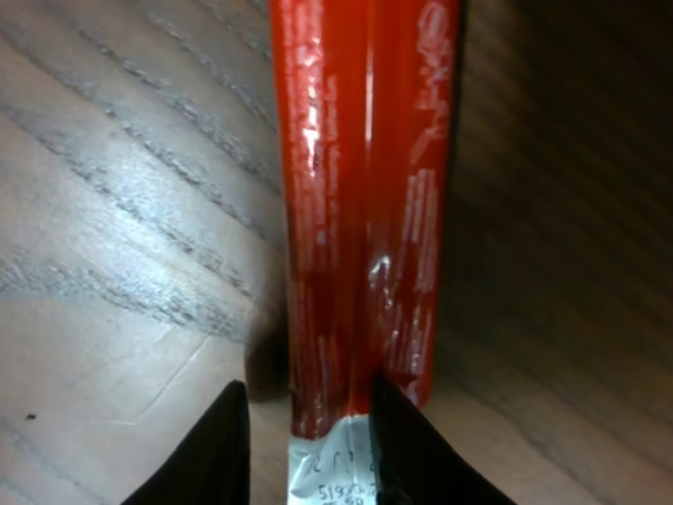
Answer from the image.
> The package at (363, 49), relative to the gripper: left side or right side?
right
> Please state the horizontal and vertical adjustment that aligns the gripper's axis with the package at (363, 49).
10 mm right, 70 mm up
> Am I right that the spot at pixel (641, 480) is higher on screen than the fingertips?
no
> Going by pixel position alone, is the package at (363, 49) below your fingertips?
no
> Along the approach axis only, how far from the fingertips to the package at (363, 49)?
approx. 5 mm
